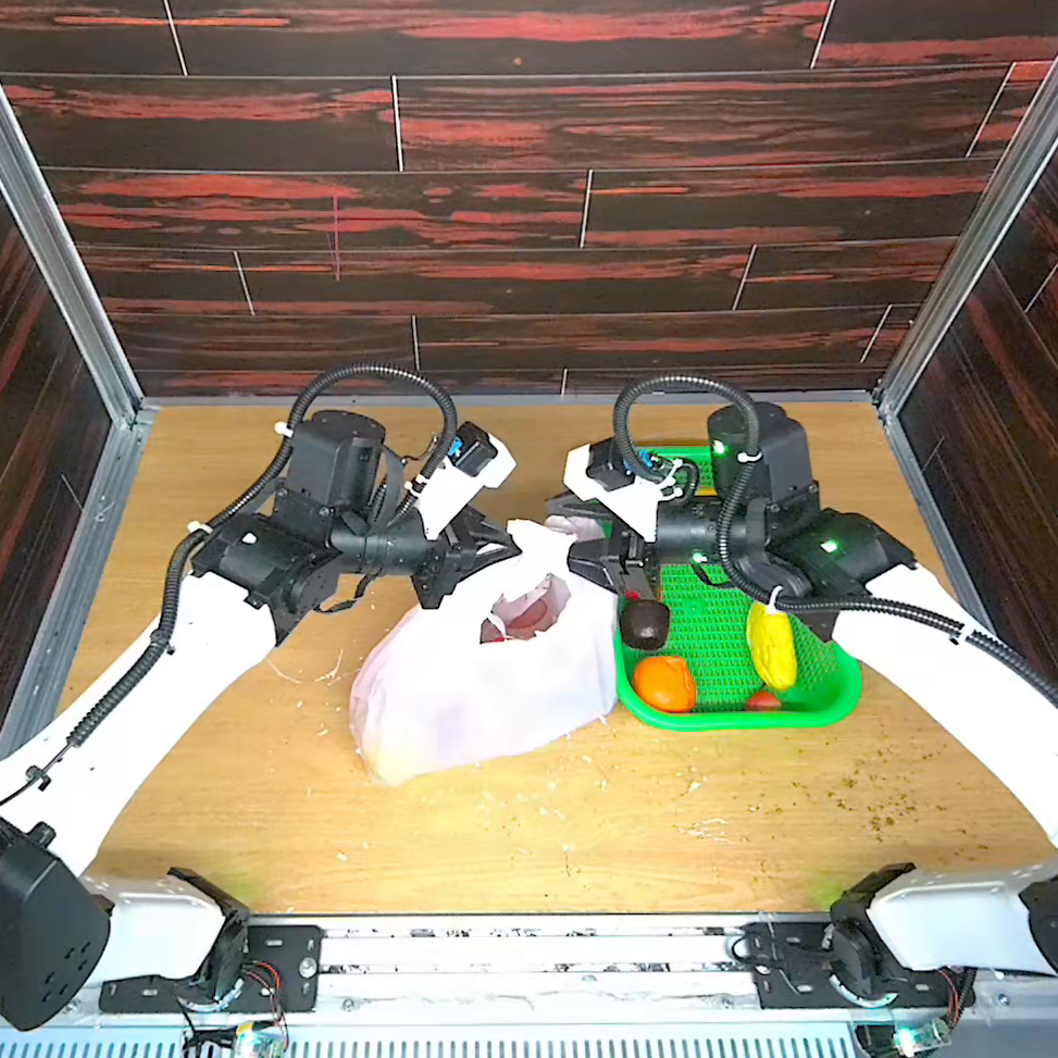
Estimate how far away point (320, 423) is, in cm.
59.1
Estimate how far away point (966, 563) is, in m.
1.086
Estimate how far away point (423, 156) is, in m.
0.924
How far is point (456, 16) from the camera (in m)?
0.810
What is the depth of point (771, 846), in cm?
82.8
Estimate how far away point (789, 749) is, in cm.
88.8
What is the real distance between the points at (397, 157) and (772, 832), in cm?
85.0
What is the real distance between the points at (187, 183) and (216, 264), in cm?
11.5
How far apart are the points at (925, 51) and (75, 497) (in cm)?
118.0
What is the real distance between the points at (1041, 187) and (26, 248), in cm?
123.0
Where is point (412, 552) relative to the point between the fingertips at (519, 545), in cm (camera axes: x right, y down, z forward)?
-9.0, 0.0, -7.5
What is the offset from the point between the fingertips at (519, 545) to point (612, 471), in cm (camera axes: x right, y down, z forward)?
6.0, -6.5, -12.9
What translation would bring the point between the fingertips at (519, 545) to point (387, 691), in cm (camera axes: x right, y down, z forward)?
-12.0, 13.7, 2.5
